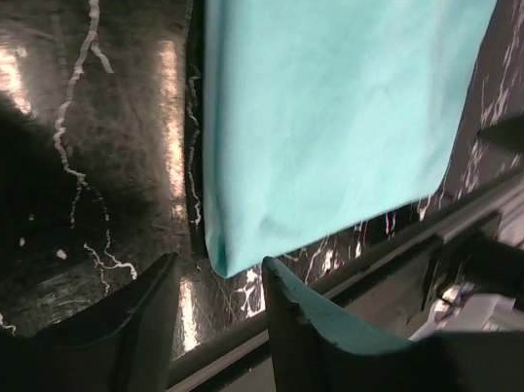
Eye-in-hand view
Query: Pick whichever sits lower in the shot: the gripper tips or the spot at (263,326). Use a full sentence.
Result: In the shot, the spot at (263,326) appears lower than the gripper tips.
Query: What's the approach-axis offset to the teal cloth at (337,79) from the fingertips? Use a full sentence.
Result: In the gripper's forward direction, the gap from the tips to the teal cloth at (337,79) measures 9.1 centimeters.
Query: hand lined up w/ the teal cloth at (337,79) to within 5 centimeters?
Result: no
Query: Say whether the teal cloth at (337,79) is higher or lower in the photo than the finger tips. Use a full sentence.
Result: In the photo, the teal cloth at (337,79) appears higher than the finger tips.
